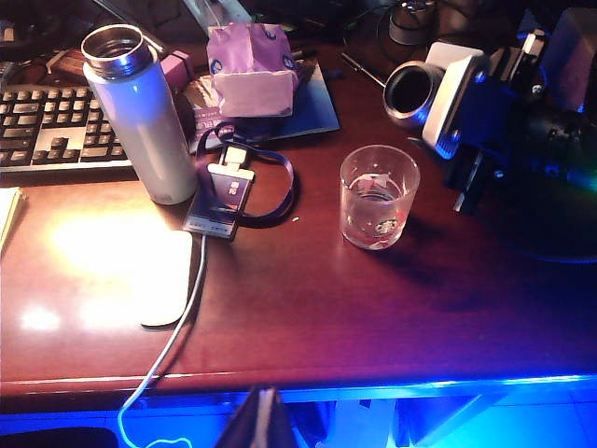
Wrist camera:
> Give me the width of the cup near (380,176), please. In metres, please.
0.071
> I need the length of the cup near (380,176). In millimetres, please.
113
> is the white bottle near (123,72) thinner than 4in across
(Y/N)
Y
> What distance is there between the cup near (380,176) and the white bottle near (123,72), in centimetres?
26.5
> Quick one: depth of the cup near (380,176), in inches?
17.9
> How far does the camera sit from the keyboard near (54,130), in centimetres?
55.6
